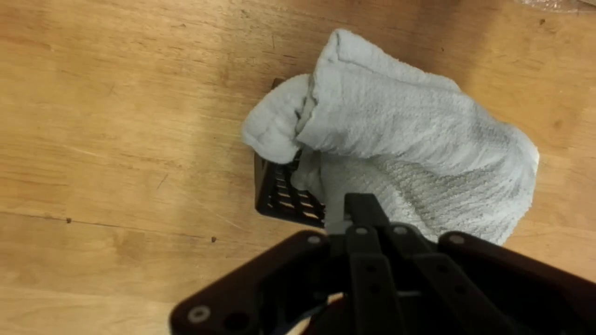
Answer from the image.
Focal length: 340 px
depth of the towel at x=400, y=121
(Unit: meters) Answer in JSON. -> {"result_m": 0.179}
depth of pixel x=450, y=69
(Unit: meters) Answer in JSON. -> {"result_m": 0.326}
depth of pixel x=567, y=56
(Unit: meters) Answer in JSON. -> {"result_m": 0.338}
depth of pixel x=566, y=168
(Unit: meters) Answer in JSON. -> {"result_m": 0.374}
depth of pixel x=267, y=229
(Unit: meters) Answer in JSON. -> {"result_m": 0.347}
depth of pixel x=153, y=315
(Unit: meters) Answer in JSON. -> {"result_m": 0.357}
